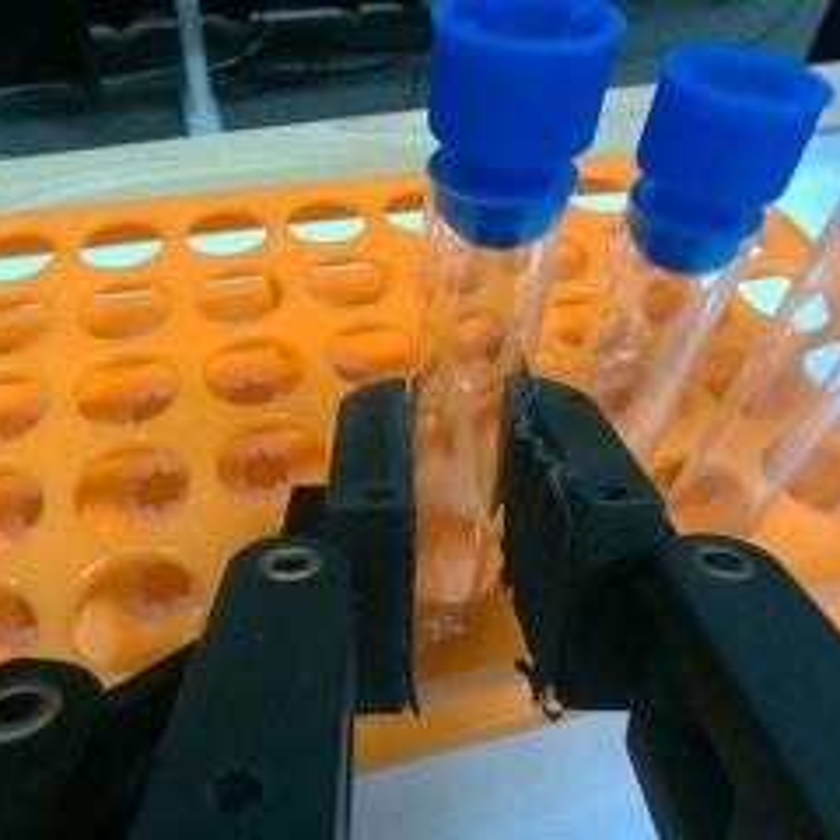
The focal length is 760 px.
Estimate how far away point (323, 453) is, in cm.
12.9
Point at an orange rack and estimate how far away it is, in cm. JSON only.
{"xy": [5, 404], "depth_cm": 13.5}
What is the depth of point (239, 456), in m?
0.130
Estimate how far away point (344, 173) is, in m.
0.318
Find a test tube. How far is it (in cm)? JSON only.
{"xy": [740, 99], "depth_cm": 6.8}
